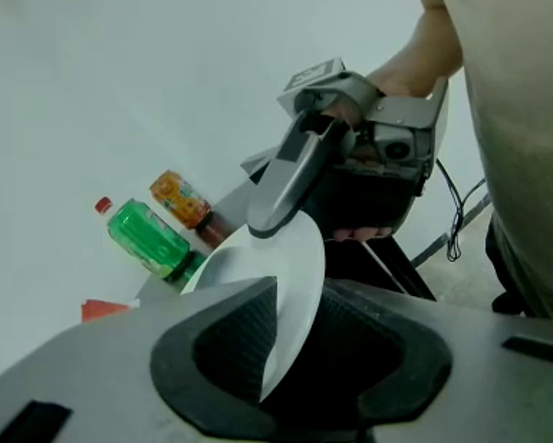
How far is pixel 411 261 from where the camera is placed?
3.399ft

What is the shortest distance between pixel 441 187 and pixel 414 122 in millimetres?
976

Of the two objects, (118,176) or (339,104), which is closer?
(339,104)

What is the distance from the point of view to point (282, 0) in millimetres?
458

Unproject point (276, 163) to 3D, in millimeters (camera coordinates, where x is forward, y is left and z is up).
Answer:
(157, 0, 43)

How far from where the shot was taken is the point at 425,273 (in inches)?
39.11

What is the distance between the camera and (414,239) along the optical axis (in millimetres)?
974

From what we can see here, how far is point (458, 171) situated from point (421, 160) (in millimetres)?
973

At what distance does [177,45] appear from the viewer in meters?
0.508

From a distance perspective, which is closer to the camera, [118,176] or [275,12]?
[275,12]

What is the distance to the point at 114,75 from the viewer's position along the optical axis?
53.0 cm

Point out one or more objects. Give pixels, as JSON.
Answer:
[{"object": "shared plate", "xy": [296, 294]}]

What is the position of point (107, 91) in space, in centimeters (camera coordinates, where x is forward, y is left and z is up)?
(55.1, 59.1, 41.0)

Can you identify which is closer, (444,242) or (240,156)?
(240,156)

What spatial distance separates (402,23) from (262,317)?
0.927 m

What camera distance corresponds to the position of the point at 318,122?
0.537 feet

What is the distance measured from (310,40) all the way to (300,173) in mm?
657

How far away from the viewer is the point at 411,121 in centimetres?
12.0
